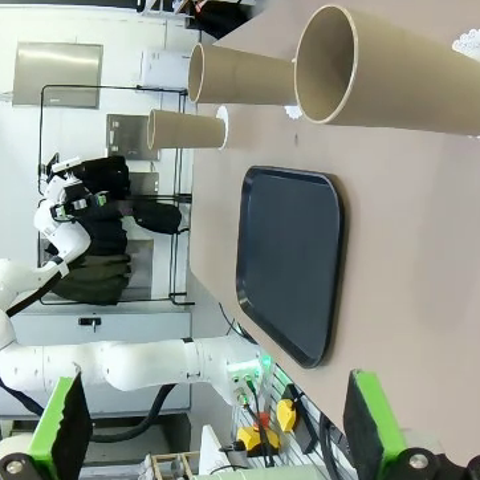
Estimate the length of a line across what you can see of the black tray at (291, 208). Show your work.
Physical size: about 26.6 cm
Edges: (283, 347), (296, 171)
Size in pixels = sqrt((296 - 283)^2 + (347 - 171)^2) = 176 px
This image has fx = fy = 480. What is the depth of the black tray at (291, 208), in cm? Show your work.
Depth = focal length * physical size / size in pixels = 480 * 26.6 / 176 = 72.5 cm
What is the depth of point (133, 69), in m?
4.082
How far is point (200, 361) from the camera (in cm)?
112.9
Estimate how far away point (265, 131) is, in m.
0.801
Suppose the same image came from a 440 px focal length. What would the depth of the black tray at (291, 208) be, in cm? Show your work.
Depth = focal length * physical size / size in pixels = 440 * 26.6 / 176 = 66.5 cm
